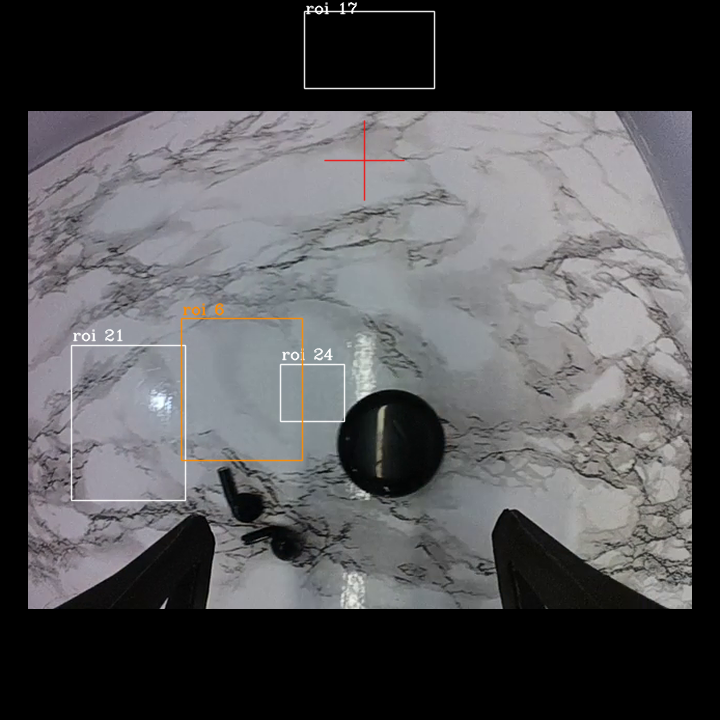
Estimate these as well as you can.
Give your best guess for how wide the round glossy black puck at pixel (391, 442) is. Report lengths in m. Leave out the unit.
0.048
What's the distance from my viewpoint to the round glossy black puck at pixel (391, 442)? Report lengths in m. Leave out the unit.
0.153
